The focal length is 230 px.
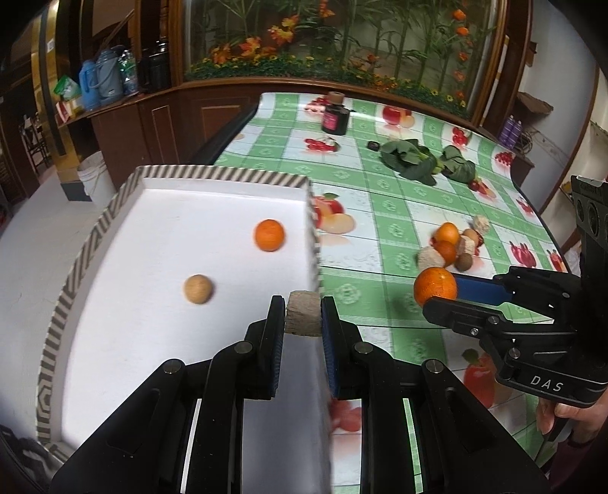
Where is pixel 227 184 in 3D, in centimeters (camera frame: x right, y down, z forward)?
(-8.9, -7.7, 26.4)

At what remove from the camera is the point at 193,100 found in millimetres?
1003

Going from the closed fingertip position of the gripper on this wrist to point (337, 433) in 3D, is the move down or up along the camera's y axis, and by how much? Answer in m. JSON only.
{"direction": "down", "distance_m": 0.101}

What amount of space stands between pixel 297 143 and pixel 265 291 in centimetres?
30.9

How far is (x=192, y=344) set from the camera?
158mm

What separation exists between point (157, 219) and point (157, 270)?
7.1 cm

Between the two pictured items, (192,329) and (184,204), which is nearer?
(192,329)

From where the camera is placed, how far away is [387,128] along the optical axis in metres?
0.502

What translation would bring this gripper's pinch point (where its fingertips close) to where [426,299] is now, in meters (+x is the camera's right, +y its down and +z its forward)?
(0.082, -0.001, 0.005)

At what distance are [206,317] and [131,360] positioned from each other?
78mm

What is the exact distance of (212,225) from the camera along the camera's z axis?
23.9 centimetres

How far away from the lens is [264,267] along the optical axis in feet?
0.707

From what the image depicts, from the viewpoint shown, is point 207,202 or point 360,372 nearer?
point 360,372

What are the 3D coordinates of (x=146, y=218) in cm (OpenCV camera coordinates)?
(-18.0, -3.5, 22.7)

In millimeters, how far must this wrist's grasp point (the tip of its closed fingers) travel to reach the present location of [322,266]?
104

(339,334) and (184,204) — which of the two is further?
(184,204)

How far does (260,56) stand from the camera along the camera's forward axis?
35.22 inches

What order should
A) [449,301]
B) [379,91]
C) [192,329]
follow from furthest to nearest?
[379,91] > [192,329] > [449,301]

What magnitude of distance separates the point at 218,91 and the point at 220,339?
127.9 cm

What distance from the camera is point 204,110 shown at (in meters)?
1.066

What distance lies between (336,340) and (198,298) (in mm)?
128

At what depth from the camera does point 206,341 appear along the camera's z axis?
0.532 ft

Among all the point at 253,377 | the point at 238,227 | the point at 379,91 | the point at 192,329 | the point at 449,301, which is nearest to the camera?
the point at 253,377

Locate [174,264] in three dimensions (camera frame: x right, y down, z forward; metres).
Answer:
(-0.121, 0.015, 0.200)

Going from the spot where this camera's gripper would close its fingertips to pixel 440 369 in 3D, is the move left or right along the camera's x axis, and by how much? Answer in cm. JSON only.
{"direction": "right", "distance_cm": 4.8}

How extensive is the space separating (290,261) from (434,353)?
0.165m

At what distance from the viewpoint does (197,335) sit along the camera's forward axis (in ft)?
0.536
